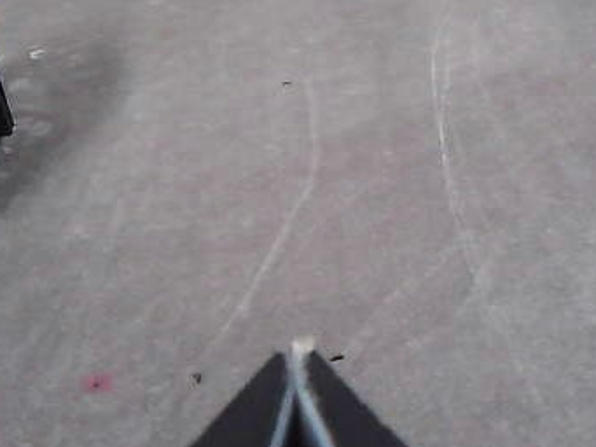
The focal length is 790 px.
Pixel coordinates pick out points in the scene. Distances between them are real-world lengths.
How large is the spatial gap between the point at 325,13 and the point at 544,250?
1.030 feet

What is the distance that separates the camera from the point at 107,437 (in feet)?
0.894

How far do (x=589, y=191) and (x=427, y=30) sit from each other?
21.6cm

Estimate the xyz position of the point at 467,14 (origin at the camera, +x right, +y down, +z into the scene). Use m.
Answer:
(0.122, -0.150, 0.567)

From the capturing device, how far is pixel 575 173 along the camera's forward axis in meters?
0.387

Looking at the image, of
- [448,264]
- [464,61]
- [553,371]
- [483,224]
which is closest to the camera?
[553,371]

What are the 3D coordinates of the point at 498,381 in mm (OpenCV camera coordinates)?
(72, 56, 281)

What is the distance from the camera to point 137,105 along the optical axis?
1.579 feet

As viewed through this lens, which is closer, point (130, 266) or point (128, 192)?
point (130, 266)

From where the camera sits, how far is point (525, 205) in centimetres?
36.8

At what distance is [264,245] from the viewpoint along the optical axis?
1.171 feet

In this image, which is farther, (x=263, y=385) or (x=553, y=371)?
(x=553, y=371)

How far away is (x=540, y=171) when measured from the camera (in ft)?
1.283

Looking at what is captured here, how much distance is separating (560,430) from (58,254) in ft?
0.743

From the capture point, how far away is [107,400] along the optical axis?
28.5cm

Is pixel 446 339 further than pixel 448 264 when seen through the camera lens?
No

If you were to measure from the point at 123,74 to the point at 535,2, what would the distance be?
301 millimetres

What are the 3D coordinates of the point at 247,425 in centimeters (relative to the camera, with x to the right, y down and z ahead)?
(-0.6, 2.5, 9.9)

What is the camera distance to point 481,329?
30.4cm

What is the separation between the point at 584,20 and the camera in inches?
21.36

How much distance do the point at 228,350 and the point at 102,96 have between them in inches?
9.90

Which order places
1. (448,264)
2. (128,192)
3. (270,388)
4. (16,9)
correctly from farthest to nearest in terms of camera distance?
(16,9) > (128,192) > (448,264) > (270,388)
